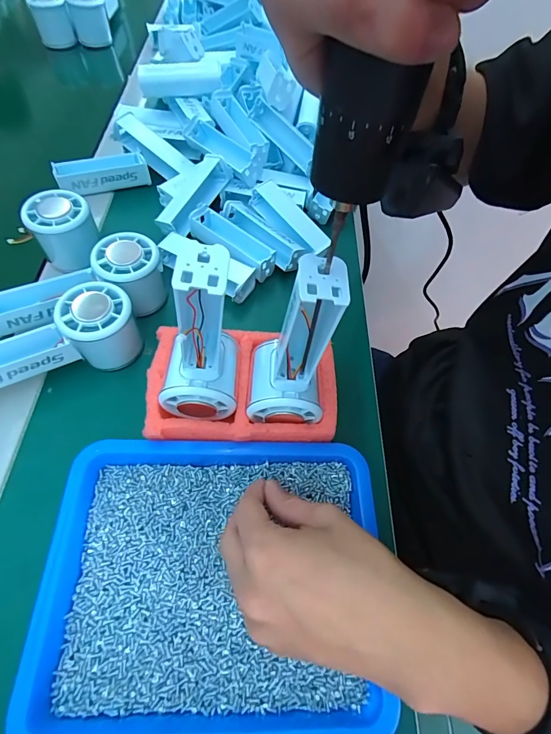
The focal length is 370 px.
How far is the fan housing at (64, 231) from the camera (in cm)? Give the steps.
Edge pixels: (36, 193), (87, 268)
Actual size: about 8.8 cm
Apparent size = sqrt((87 - 36)^2 + (268 - 193)^2) = 91 px
Distance = focal length * actual size / apparent size = 370 * 8.8 / 91 = 35.8 cm
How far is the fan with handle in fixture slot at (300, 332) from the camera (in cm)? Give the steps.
Edge pixels: (317, 256), (277, 420)
Actual size: about 11.3 cm
Apparent size = sqrt((317 - 277)^2 + (420 - 256)^2) = 169 px
Distance = focal length * actual size / apparent size = 370 * 11.3 / 169 = 24.7 cm
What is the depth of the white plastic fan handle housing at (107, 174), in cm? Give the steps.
Edge pixels: (55, 181), (148, 168)
Actual size: about 11.0 cm
Apparent size = sqrt((148 - 55)^2 + (181 - 168)^2) = 94 px
Distance = focal length * actual size / apparent size = 370 * 11.0 / 94 = 43.3 cm
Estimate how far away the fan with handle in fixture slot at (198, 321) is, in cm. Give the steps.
Edge pixels: (198, 242), (197, 419)
Actual size: about 11.7 cm
Apparent size = sqrt((198 - 197)^2 + (419 - 242)^2) = 177 px
Distance = focal length * actual size / apparent size = 370 * 11.7 / 177 = 24.5 cm
